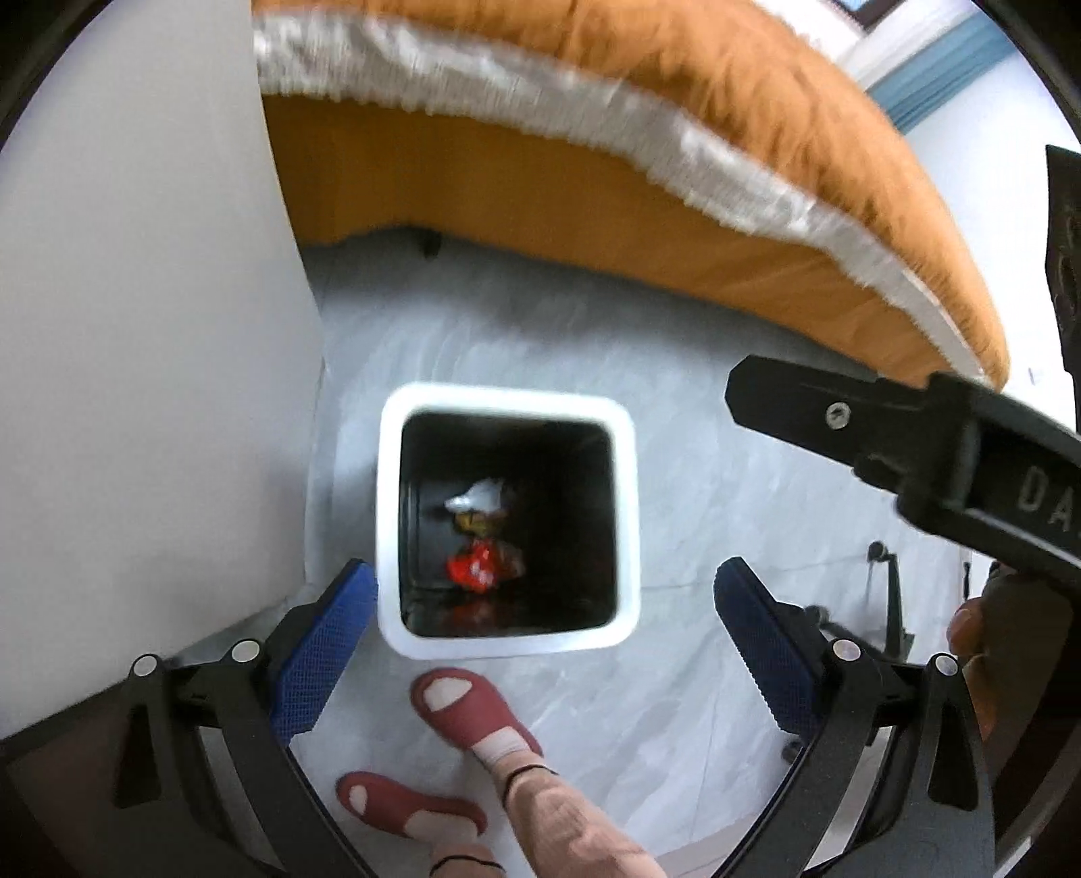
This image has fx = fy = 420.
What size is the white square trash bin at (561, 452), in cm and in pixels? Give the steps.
True size ≈ 20.9 cm
Edge pixels: (508, 390), (508, 655)
Size in pixels = 655 − 390 = 265 px
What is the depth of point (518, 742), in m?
0.477
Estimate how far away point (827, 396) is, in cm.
7.5
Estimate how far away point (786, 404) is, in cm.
8.5
